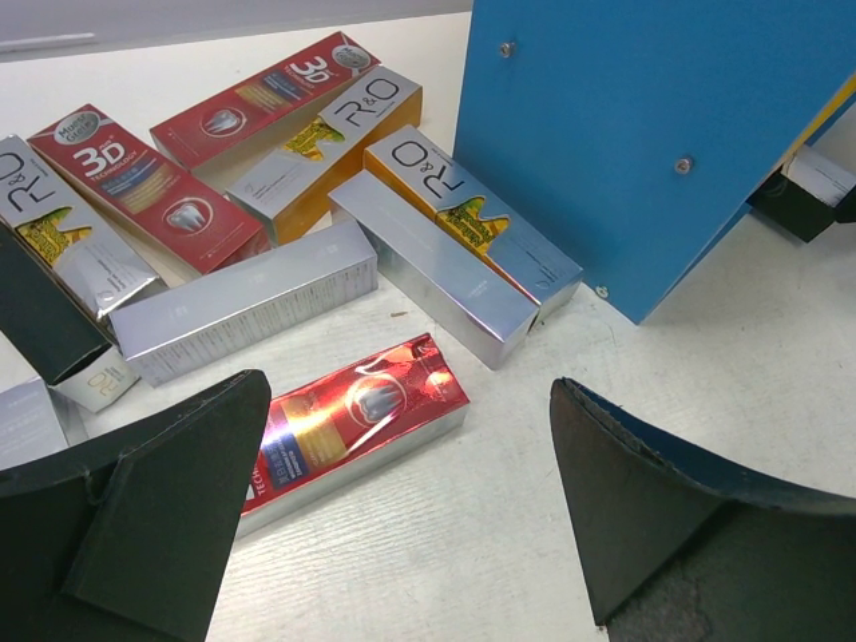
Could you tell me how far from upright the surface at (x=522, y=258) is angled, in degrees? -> 89°
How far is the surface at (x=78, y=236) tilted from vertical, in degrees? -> 88°
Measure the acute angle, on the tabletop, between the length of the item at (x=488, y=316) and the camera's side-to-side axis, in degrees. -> 44°
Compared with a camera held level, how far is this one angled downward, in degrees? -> 60°
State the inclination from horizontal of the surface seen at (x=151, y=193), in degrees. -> 2°
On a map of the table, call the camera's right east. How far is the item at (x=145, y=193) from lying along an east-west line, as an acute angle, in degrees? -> 37°
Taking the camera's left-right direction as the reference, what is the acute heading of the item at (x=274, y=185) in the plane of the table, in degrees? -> 56°
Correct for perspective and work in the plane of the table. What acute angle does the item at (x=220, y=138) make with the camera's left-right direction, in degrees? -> 47°
